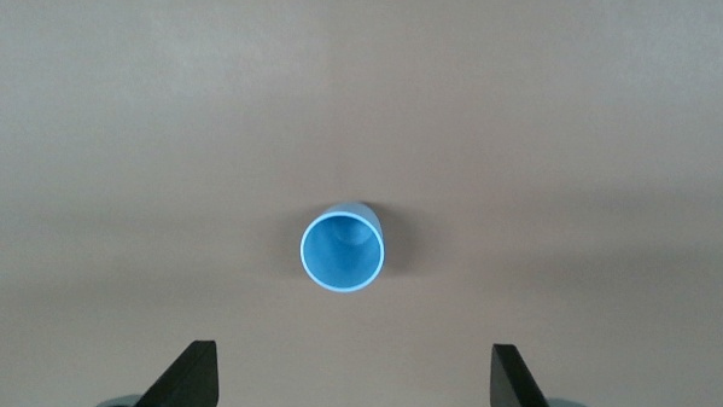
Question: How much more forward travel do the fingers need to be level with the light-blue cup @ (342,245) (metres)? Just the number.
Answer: 0.367

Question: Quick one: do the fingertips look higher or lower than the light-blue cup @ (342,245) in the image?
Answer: lower

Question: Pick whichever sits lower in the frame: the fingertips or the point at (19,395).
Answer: the point at (19,395)

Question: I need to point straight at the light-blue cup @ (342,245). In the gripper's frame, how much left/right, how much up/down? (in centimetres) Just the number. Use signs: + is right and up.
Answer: (-3.9, -5.3)

